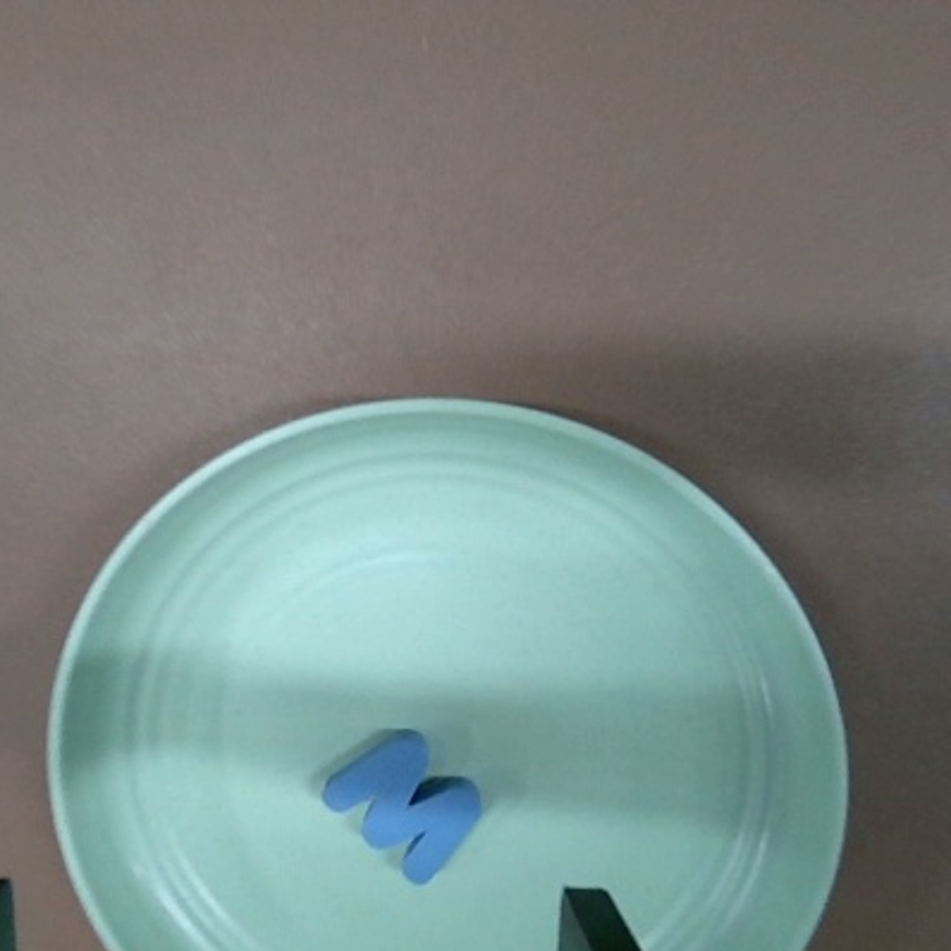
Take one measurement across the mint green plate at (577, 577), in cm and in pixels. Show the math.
Actual size: about 19.8 cm
Opposite edges: (104, 942), (780, 575)
Size in the image = sqrt((780 - 104)^2 + (942 - 575)^2) = 769 px
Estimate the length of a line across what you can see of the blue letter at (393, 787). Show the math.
Actual size: about 3.6 cm
Opposite edges: (359, 757), (457, 845)
Size in the image = sqrt((457 - 359)^2 + (845 - 757)^2) = 132 px
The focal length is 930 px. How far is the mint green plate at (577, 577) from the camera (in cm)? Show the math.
Depth = focal length * actual size / size in the image = 930 * 19.8 / 769 = 23.9 cm
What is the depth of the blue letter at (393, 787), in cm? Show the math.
Depth = focal length * actual size / size in the image = 930 * 3.6 / 132 = 25.4 cm
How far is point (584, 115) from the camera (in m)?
0.22
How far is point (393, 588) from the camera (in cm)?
24.3
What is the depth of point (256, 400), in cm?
24.3
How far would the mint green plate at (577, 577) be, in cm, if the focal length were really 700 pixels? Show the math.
Depth = focal length * actual size / size in the image = 700 * 19.8 / 769 = 18.0 cm
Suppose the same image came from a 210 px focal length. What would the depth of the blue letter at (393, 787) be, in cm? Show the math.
Depth = focal length * actual size / size in the image = 210 * 3.6 / 132 = 5.7 cm
